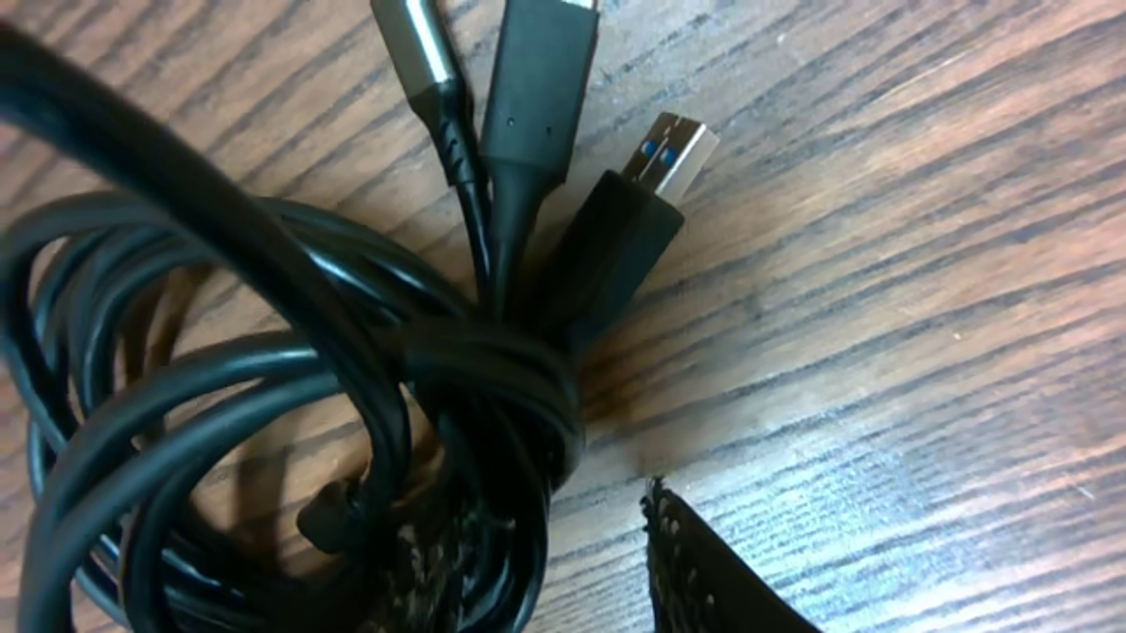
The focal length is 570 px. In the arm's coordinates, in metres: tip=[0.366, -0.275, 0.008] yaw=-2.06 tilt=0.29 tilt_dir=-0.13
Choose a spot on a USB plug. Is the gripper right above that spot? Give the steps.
USB plug: pixel (665, 157)
Going straight down, the gripper lands at: (559, 516)
Gap right in the image ~ 0.016 m
Gap up in the image ~ 0.059 m
Image right, in the arm's axes = (cos(yaw), sin(yaw)) = (cos(-2.06), sin(-2.06)) = (-0.470, -0.883)
Image up, in the arm's axes = (-sin(yaw), cos(yaw)) = (0.883, -0.470)
Move = gap right * image right + gap up * image up = 0.016 * (-0.470, -0.883) + 0.059 * (0.883, -0.470) = (0.045, -0.042) m
New position = tip + move = (0.366, -0.275) + (0.045, -0.042) = (0.411, -0.317) m
Length of the move = sqrt(0.045**2 + (-0.042)**2) = 0.062 m
Lined up (within 0.02 m)? 0.062 >= 0.02, so no
